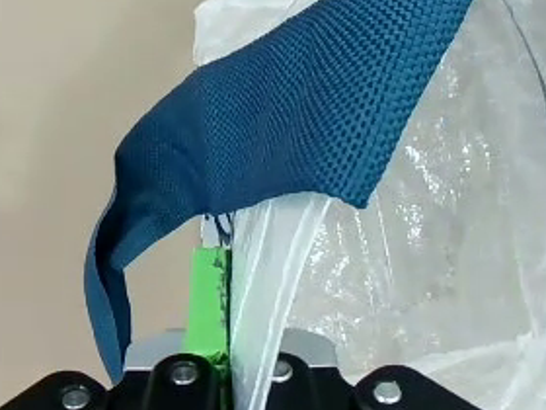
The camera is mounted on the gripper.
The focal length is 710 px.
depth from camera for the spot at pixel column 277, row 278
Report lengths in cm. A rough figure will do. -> 12
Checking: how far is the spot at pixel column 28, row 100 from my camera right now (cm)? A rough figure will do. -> 38
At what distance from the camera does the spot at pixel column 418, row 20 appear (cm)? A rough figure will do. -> 11
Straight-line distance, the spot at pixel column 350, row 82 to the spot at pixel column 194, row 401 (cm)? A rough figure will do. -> 6
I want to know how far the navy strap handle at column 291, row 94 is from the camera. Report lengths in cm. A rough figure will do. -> 12
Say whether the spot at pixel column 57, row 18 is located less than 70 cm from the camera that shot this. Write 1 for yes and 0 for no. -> 1
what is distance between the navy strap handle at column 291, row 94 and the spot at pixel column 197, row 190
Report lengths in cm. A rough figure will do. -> 3
